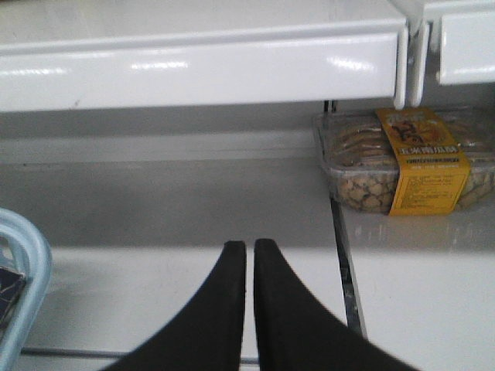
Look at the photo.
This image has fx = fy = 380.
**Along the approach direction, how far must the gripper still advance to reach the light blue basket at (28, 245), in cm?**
15.5

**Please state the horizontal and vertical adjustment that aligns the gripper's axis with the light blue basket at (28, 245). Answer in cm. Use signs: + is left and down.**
16.6, 8.5

